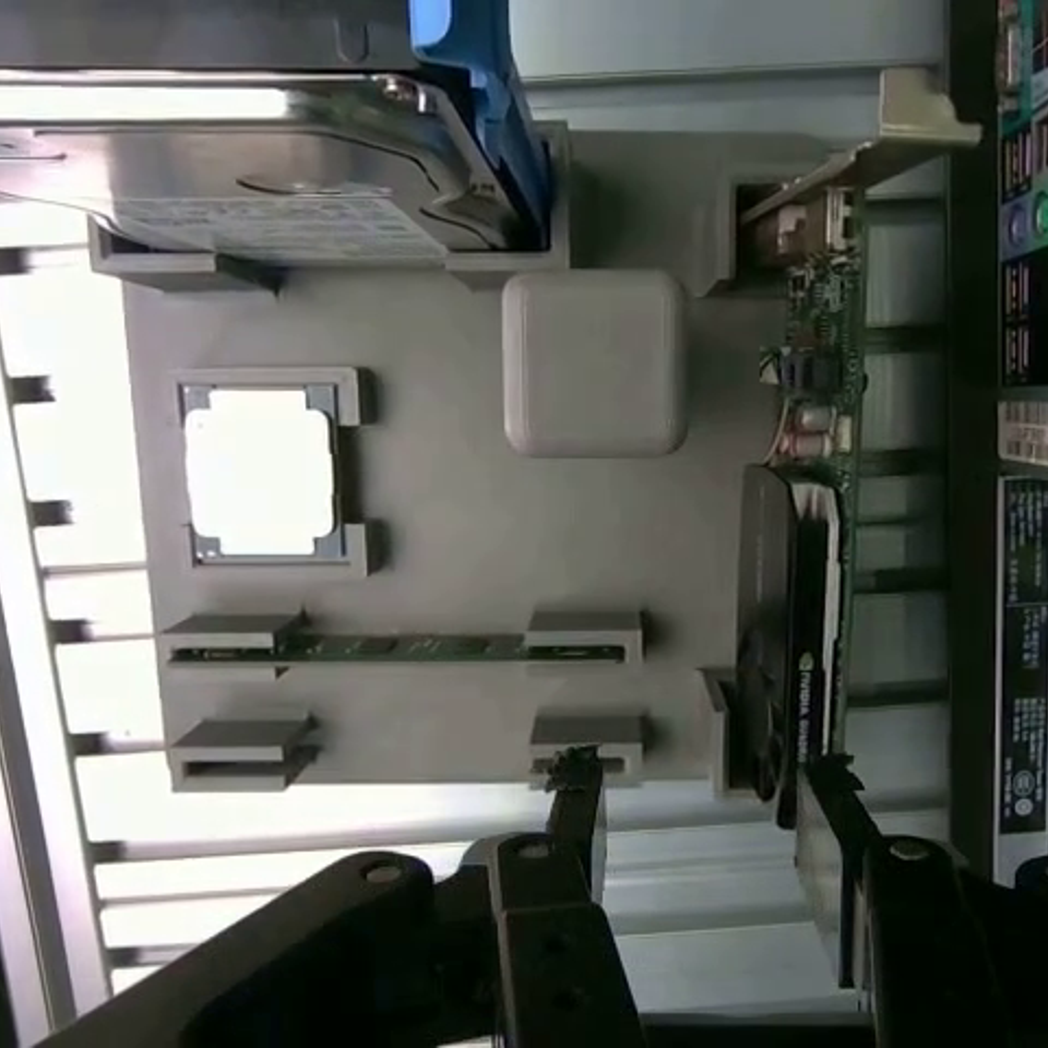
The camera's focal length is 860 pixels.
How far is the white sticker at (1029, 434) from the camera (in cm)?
24.0
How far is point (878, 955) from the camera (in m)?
0.081
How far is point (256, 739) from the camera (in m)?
0.267
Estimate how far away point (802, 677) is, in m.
0.210
